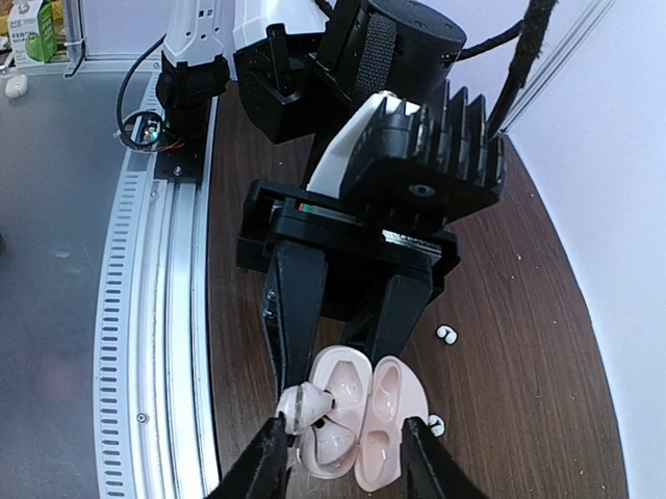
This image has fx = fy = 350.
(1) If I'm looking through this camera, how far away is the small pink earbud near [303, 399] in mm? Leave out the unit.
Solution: 106
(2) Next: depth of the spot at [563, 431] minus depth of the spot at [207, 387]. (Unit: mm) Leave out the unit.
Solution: 109
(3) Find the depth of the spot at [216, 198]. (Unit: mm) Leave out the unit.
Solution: 448
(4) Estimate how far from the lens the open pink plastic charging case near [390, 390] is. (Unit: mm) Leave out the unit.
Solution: 114
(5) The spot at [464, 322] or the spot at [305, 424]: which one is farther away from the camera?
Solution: spot at [464, 322]
